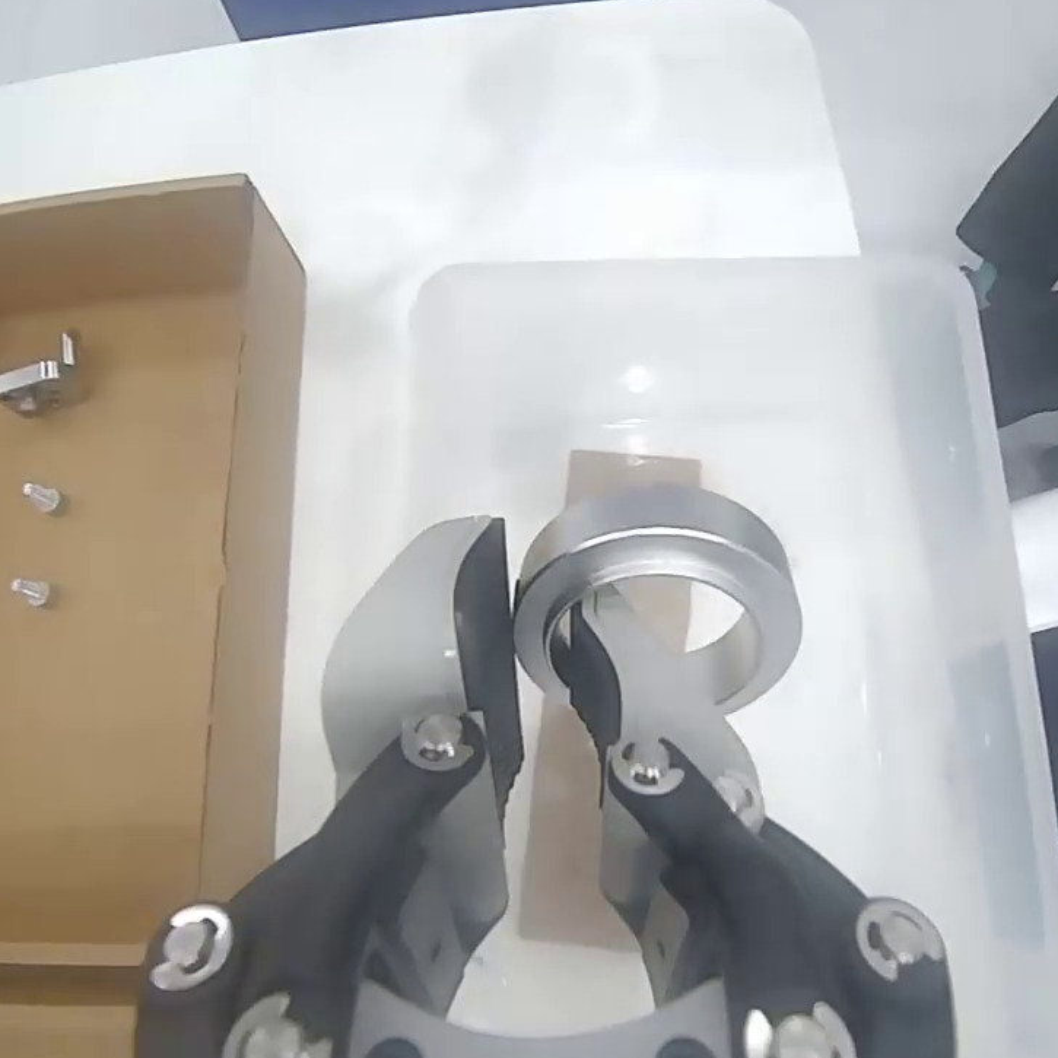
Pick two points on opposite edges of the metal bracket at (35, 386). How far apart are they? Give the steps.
Physical size ~ 4.3 cm
Edge pixels: (5, 405), (78, 360)
Size in the image = sqrt((78 - 5)**2 + (405 - 360)**2) = 86 px
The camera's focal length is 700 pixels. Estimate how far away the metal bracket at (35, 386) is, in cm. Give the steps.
Depth = focal length * physical size / size in the image = 700 * 4.3 / 86 = 35.0 cm
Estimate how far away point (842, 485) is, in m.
0.320
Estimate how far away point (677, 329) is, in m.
0.345
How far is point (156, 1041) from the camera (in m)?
0.065
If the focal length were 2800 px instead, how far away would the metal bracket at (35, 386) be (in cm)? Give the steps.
Depth = focal length * physical size / size in the image = 2800 * 4.3 / 86 = 140.0 cm
